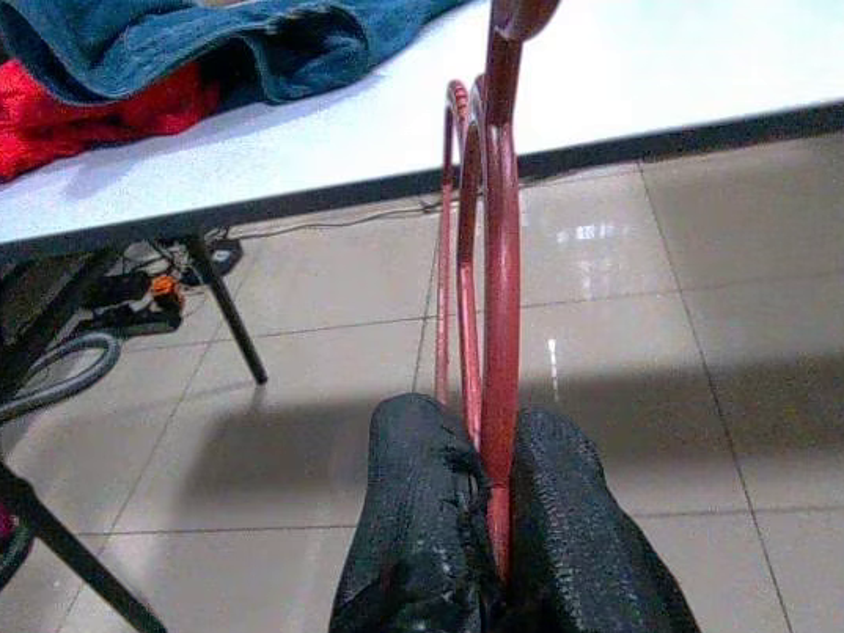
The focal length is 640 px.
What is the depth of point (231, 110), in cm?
51.6
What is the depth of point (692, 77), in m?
0.361
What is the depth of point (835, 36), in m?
0.353
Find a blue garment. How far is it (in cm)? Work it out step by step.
Position in the image: (93, 51)
Edge pixels: (10, 52), (395, 52)
Apparent size = 395 − 10 = 385 px
True size ≈ 27.9 cm
Depth = focal length × true size / apparent size = 640 × 27.9 / 385 = 46.4 cm
